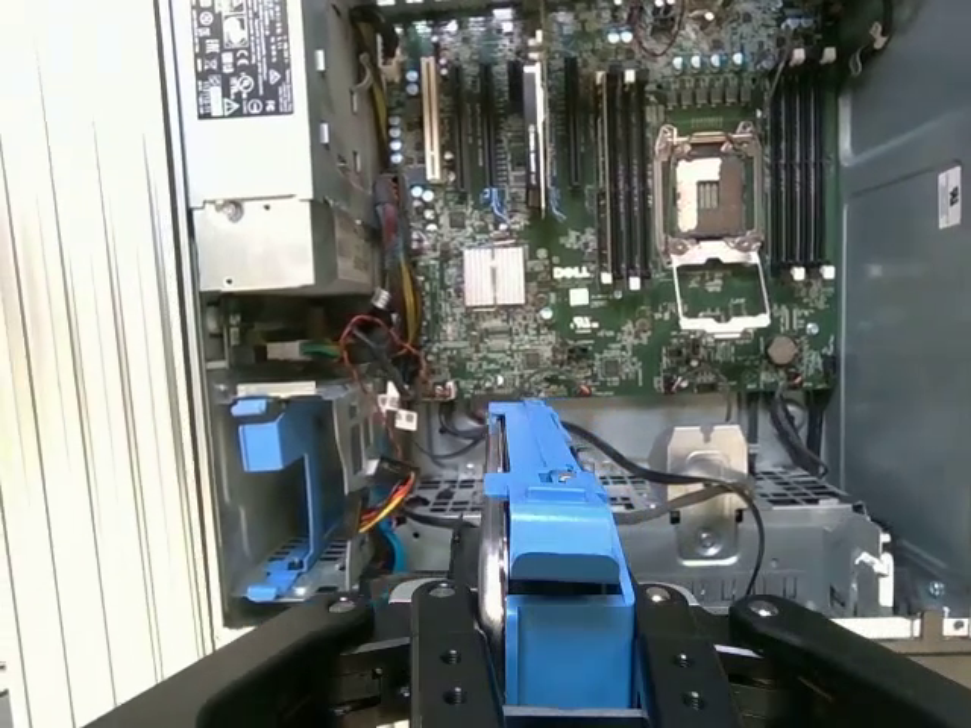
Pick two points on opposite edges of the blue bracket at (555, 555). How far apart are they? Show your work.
True size ≈ 1.9 cm
Opposite edges: (508, 561), (621, 549)
Apparent size = √((621 - 508)² + (561 - 549)²) = 114 px
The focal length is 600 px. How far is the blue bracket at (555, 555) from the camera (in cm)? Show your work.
Depth = focal length × true size / apparent size = 600 × 1.9 / 114 = 10.0 cm
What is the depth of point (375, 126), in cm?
43.3
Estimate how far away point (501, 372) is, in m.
0.456
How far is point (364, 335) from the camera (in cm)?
38.0
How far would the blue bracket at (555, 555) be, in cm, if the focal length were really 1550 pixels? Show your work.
Depth = focal length × true size / apparent size = 1550 × 1.9 / 114 = 25.8 cm
